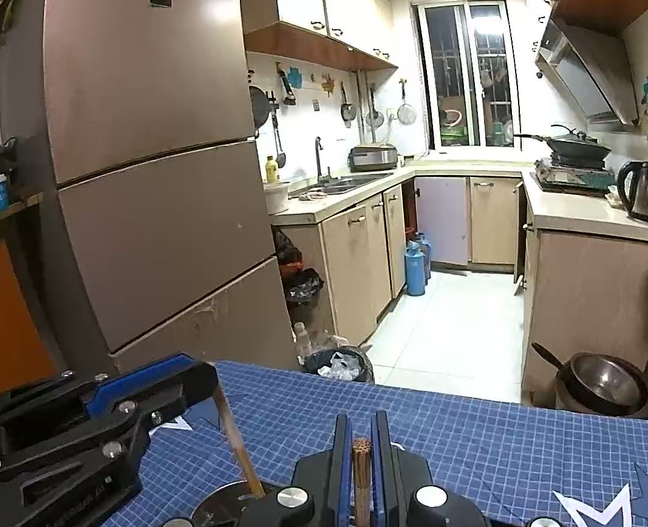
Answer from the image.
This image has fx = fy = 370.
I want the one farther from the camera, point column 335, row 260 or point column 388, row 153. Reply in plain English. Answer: Seen from the camera, of point column 335, row 260 and point column 388, row 153 the further one is point column 388, row 153.
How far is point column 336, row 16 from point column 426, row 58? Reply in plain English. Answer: The vector from point column 336, row 16 to point column 426, row 58 has a length of 1.28 metres.
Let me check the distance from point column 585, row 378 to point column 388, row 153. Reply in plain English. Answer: The vector from point column 585, row 378 to point column 388, row 153 has a length of 2.19 metres.
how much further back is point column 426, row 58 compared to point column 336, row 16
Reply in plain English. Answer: Along the optical axis, point column 426, row 58 is offset behind point column 336, row 16 by 0.96 metres.
